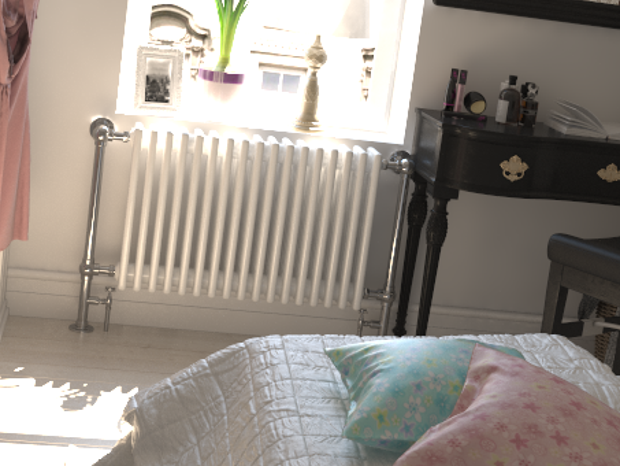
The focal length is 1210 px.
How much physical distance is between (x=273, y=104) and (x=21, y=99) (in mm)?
973

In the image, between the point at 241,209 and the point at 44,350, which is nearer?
the point at 44,350

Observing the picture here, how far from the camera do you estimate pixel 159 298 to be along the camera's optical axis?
13.1ft

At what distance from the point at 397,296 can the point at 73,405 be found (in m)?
1.29

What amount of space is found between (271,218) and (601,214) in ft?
3.77

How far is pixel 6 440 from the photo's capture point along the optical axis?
299 cm

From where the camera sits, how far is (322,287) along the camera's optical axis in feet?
13.0

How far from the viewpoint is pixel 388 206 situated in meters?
4.05

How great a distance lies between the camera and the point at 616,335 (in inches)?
154

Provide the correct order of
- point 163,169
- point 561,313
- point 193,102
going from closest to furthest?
1. point 561,313
2. point 163,169
3. point 193,102

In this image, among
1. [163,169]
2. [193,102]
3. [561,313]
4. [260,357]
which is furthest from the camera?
[193,102]

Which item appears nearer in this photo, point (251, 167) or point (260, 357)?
point (260, 357)

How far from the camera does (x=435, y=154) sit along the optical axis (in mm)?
3712

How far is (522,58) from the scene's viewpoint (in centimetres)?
400

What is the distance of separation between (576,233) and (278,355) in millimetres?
2127

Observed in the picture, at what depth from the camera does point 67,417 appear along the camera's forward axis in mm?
3182

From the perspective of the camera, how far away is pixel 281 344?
2367 millimetres

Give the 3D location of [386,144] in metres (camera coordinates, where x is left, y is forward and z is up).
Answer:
(-0.25, 4.00, 0.29)

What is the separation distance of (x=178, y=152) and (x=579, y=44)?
139 cm

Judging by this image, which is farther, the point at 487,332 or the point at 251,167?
the point at 487,332

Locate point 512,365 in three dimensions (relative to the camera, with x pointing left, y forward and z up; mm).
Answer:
(-312, 1877, -203)

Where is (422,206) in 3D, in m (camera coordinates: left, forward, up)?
(-0.37, 3.99, 0.09)

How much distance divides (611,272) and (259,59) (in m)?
1.49
